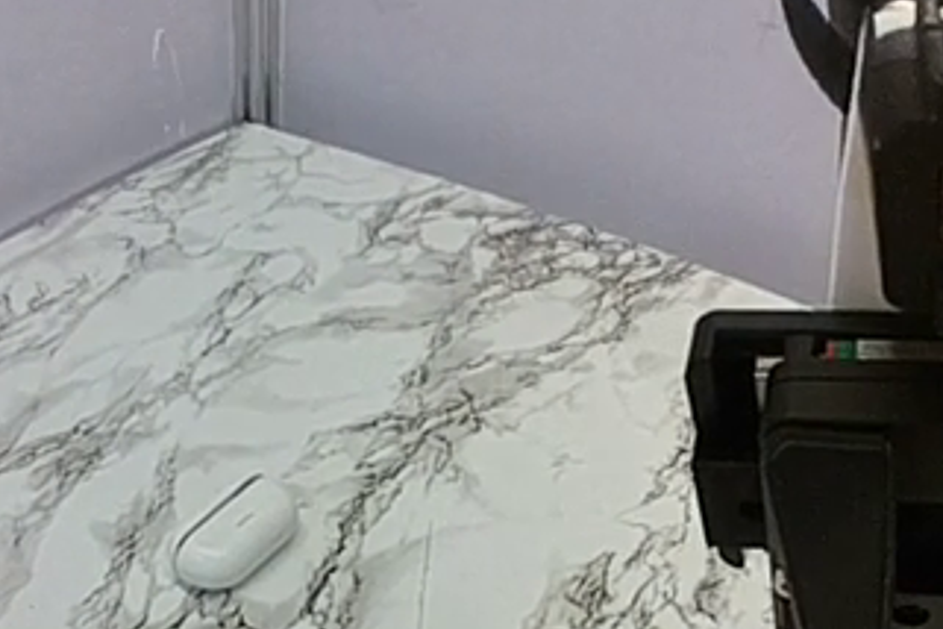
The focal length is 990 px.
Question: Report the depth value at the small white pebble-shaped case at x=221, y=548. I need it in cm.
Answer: 42.1 centimetres

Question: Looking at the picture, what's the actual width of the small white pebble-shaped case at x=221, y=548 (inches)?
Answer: 1.3 inches

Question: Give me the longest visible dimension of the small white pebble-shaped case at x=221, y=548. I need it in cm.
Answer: 6.3 centimetres

